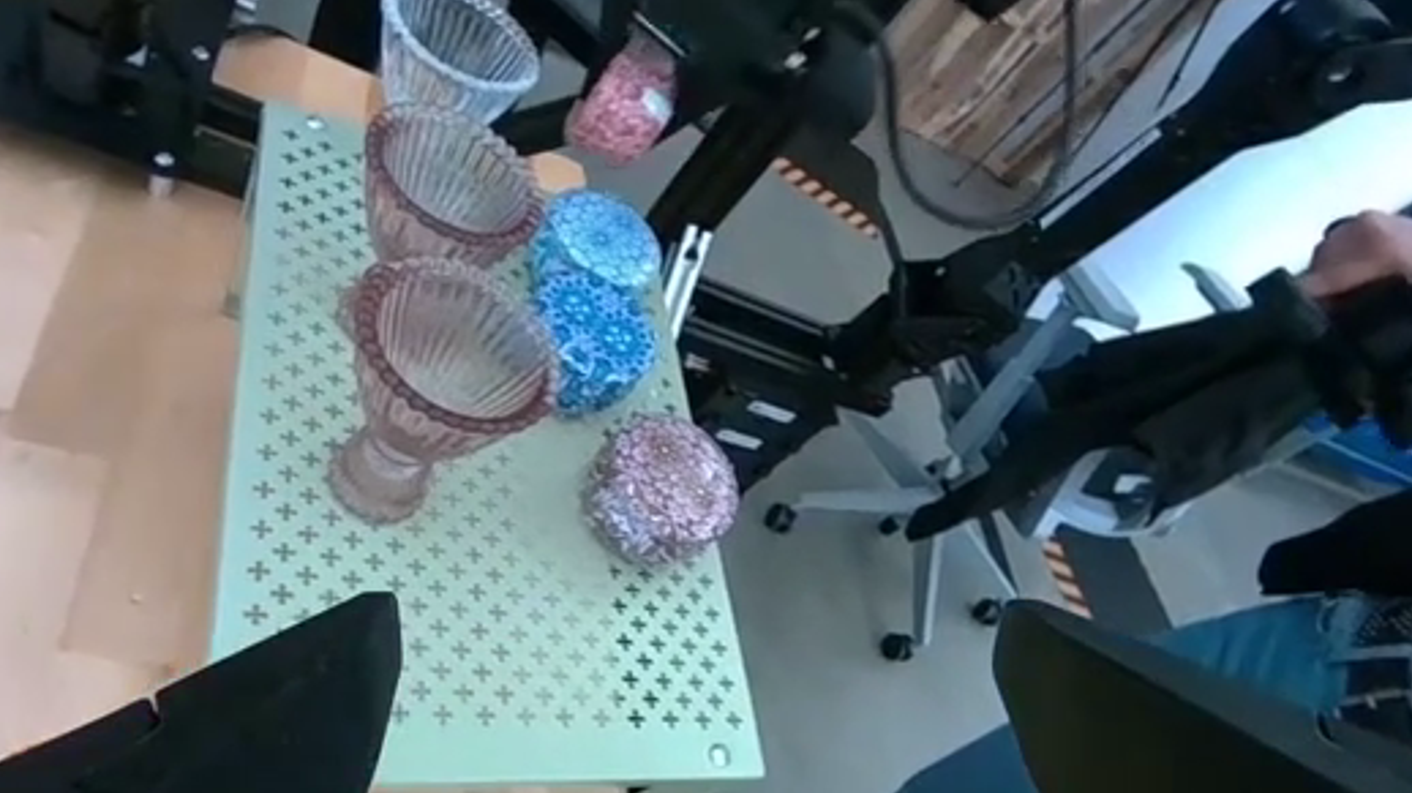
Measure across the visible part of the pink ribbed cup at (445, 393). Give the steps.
Real span ≈ 6.0 cm
Edges: (359, 386), (552, 403)
Span in pixels = √((552 − 359)² + (403 − 386)²) = 194 px
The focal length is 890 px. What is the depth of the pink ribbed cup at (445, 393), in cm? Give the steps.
Distance = focal length × real span / span in pixels = 890 × 6.0 / 194 = 27.5 cm
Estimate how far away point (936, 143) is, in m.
3.559
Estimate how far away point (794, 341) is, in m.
0.760
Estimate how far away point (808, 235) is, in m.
2.503
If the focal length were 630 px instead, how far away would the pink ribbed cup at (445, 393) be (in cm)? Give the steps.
Distance = focal length × real span / span in pixels = 630 × 6.0 / 194 = 19.5 cm
